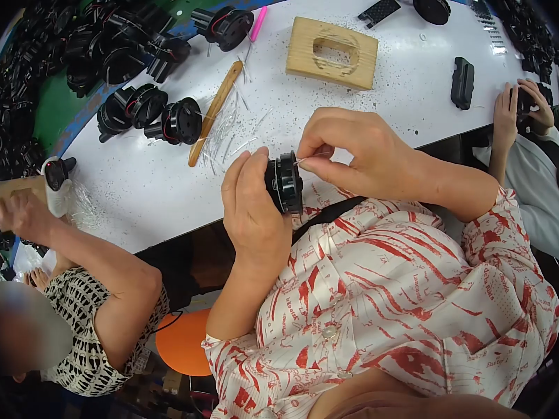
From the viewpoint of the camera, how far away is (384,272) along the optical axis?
0.565 ft

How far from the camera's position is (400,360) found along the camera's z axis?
0.115 meters

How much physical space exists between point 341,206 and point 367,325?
0.183 metres

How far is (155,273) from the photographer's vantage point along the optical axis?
1.082 ft

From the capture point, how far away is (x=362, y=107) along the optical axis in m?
0.288

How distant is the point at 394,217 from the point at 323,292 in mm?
134

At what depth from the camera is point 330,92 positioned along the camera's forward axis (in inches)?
11.00

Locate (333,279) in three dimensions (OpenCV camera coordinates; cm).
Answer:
(5.4, 7.0, 20.1)

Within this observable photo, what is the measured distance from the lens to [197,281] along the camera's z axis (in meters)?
0.677

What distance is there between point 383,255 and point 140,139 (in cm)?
38.8

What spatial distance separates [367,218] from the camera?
0.843 ft

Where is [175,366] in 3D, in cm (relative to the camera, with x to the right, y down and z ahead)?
(-40.9, 61.4, 60.0)

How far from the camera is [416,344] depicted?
0.369 ft

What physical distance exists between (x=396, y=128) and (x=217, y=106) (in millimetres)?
289

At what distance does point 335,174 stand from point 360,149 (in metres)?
0.038

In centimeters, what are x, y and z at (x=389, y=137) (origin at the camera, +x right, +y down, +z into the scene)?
(8.7, -5.7, 14.7)

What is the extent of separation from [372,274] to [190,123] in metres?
0.289

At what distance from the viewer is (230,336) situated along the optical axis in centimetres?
28.9
